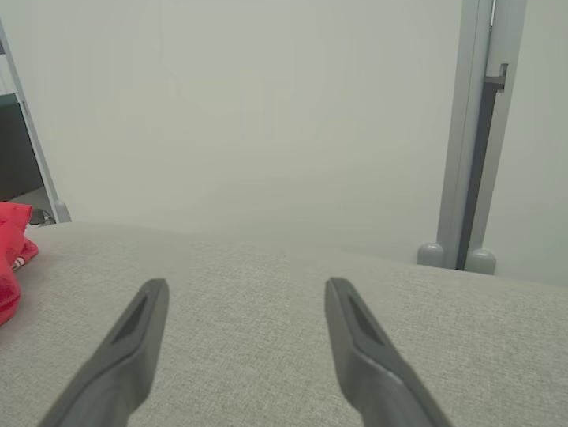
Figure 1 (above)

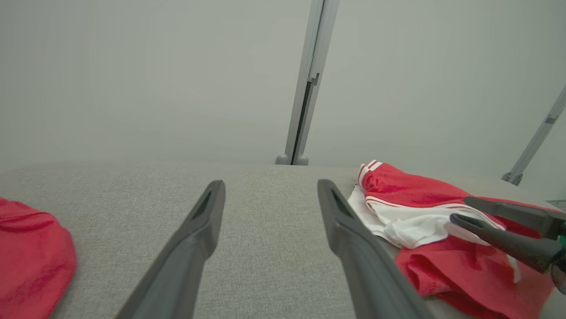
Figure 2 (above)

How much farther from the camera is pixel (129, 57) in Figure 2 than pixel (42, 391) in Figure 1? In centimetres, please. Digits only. 35.2
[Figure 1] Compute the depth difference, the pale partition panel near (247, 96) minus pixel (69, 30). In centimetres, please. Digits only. -10.9
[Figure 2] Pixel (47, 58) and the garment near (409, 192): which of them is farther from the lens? pixel (47, 58)
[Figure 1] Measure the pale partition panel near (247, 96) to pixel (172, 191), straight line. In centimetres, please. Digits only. 28.3
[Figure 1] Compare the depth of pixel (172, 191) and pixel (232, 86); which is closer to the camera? pixel (232, 86)
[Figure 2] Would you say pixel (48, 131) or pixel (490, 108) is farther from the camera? pixel (490, 108)
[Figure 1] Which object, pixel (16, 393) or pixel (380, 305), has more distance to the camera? pixel (380, 305)
